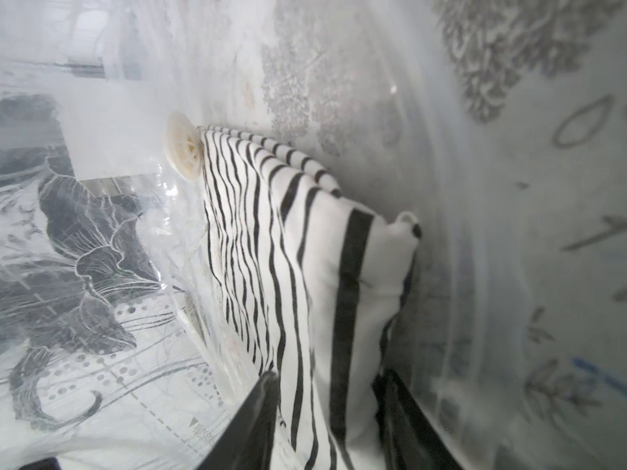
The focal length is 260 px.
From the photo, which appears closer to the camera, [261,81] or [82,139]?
[261,81]

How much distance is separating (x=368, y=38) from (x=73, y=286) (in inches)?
32.32

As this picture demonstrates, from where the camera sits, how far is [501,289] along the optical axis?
0.198ft

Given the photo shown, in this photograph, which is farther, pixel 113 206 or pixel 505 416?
pixel 113 206

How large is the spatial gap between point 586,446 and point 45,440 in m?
0.91

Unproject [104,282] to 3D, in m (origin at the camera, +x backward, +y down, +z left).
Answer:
(-0.669, 0.108, 0.507)

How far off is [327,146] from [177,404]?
834 millimetres

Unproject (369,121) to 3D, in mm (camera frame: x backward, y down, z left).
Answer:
(-83, -34, -18)

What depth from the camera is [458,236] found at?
0.218 ft

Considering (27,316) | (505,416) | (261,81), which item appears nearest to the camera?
(505,416)

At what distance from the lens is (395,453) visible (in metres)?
0.07

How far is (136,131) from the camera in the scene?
0.52 m

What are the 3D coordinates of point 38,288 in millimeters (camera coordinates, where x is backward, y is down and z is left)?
(-616, 110, 605)

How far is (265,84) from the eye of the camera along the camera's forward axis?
13.7 cm

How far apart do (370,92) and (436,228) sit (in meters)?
0.04

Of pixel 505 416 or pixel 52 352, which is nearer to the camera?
pixel 505 416

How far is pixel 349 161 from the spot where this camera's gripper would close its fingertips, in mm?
76

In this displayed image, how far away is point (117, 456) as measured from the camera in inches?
25.37

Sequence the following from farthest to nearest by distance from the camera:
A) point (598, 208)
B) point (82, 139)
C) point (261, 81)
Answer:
point (82, 139), point (261, 81), point (598, 208)

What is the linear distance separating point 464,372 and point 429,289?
0.02 m

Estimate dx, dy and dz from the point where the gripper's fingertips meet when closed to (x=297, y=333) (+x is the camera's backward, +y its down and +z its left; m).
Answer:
(-0.038, -0.004, 0.014)

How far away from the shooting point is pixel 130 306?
688 millimetres

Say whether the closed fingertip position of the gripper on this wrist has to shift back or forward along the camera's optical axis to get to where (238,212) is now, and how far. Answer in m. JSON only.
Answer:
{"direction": "forward", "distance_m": 0.089}

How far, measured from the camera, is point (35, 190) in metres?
0.63

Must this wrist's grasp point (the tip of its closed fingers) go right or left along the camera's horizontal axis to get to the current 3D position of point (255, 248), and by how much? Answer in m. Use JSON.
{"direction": "left", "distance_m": 0.041}

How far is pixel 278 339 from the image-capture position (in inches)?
6.34

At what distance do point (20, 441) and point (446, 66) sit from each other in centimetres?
92.4
